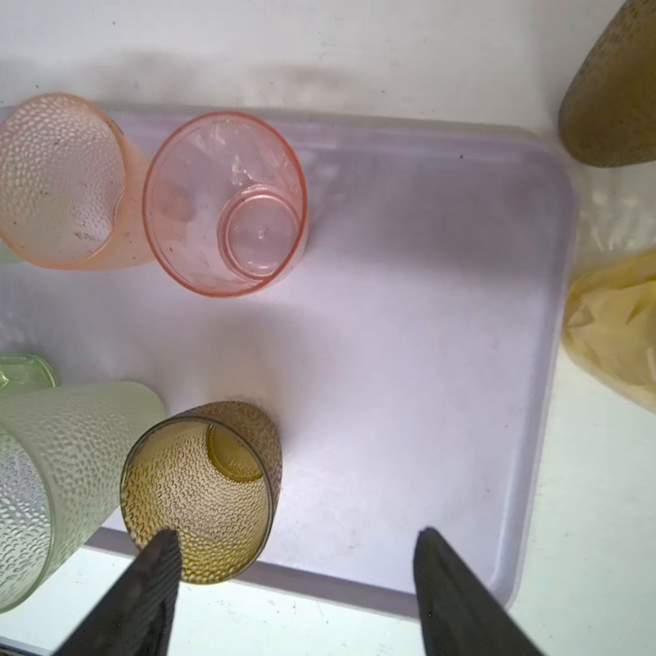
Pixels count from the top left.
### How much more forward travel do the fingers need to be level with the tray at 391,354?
5.4 in

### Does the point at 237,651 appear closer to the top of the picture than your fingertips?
no

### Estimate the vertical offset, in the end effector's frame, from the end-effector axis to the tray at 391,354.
1.1 in down

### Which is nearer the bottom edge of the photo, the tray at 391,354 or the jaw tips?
the jaw tips

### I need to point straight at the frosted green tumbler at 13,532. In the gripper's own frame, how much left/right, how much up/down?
5.3 in to the left, 3.0 in down

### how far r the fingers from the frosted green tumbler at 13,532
6.6 in

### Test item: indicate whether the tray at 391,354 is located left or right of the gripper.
right

